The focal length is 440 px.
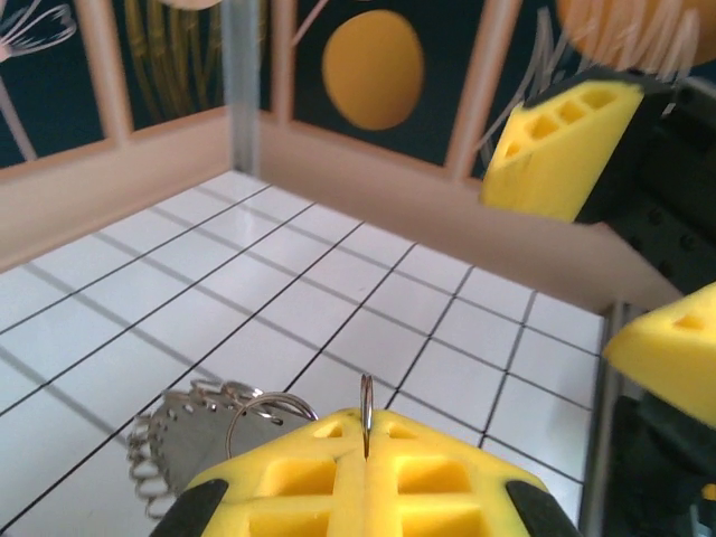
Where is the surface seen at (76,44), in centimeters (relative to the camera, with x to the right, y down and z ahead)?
(-36.0, -29.2, 56.4)

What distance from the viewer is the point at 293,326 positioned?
1.794ft

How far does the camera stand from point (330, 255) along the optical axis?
0.676 m

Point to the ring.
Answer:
(366, 416)

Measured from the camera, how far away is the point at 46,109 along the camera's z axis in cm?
56.2

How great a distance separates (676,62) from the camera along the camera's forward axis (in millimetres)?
518

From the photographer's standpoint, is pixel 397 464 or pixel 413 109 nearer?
pixel 397 464

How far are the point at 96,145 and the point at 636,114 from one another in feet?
2.265

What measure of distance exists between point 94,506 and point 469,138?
0.644 metres

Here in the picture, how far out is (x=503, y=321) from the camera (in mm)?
603

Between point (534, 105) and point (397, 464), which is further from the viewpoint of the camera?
point (534, 105)

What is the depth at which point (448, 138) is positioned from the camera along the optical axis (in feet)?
2.294

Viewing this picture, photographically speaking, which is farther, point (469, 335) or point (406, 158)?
point (406, 158)

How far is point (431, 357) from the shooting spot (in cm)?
53.4

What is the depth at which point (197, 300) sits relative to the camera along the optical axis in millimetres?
562

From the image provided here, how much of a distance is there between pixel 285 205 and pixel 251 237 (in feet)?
0.396

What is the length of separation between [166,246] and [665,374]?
643mm

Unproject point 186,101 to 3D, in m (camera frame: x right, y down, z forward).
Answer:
(-0.289, -0.289, 0.750)
